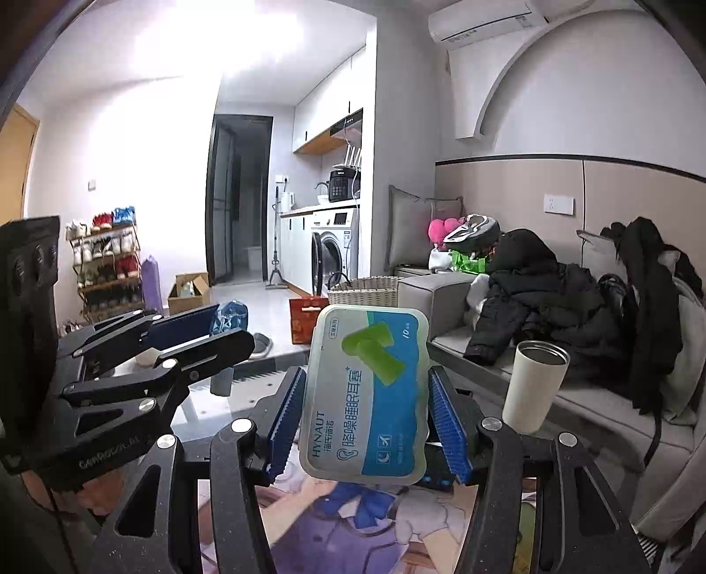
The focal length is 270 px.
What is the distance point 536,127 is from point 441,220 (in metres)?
0.832

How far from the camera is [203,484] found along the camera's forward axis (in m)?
0.221

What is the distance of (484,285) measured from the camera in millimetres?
1003

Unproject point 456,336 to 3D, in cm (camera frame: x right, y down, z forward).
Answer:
(31.8, 10.6, 91.8)

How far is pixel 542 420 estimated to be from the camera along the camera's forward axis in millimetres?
309

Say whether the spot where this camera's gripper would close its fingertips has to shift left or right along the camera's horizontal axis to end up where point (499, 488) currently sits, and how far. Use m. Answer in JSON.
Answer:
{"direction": "right", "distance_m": 0.032}

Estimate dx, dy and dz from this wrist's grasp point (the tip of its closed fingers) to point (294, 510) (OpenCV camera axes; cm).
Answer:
(-7.6, 17.7, 8.8)

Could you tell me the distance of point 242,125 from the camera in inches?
100.59

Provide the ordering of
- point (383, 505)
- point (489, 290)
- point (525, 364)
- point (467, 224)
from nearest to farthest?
1. point (383, 505)
2. point (525, 364)
3. point (489, 290)
4. point (467, 224)

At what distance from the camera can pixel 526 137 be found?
1102 mm

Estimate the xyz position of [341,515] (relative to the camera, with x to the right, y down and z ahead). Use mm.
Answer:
(-25, 215, 217)

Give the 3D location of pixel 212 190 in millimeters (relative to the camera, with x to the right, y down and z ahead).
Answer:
(-1759, -1333, 2530)

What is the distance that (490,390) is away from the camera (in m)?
0.462

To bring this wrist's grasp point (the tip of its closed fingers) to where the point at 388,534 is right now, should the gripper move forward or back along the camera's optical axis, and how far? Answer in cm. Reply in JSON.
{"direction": "forward", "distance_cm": 6.5}

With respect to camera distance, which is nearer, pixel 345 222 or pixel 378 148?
pixel 378 148

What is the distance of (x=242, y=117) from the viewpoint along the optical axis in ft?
7.893

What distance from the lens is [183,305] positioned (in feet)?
5.847

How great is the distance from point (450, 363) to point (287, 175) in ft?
10.158

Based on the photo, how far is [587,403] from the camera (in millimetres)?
474

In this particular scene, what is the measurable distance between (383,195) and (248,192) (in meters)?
2.325

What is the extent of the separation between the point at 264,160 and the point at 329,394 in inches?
135.21

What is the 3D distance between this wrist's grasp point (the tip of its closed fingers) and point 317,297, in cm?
147.8

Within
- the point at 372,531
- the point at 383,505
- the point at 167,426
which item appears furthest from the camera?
the point at 383,505

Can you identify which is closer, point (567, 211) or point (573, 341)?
point (573, 341)

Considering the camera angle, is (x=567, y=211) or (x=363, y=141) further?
(x=363, y=141)

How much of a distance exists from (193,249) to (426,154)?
2089mm

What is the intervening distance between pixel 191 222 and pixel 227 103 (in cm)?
166.0
